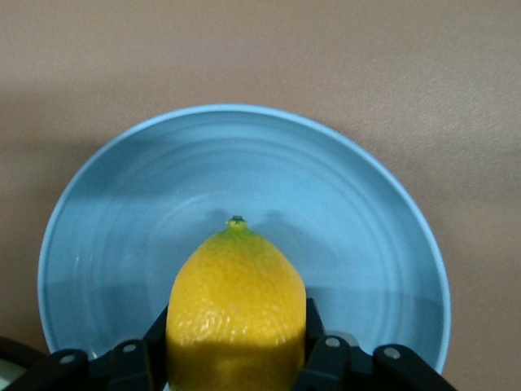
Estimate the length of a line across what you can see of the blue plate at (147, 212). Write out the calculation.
Physical size ~ 17.4 cm
Edges: (47, 224), (436, 243)
Apparent size = sqrt((436 - 47)**2 + (243 - 224)**2) = 389 px
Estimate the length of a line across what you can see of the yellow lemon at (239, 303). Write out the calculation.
Physical size ~ 5.3 cm
Edges: (168, 303), (305, 303)
Apparent size = 305 - 168 = 137 px
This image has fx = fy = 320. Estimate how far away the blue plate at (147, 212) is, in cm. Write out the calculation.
Distance = focal length * physical size / apparent size = 320 * 17.4 / 389 = 14.3 cm
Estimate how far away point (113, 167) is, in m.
0.144
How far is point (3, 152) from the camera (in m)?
0.176
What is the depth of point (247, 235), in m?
0.132
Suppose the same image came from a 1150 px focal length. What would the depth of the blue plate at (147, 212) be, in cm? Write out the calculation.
Distance = focal length * physical size / apparent size = 1150 * 17.4 / 389 = 51.4 cm
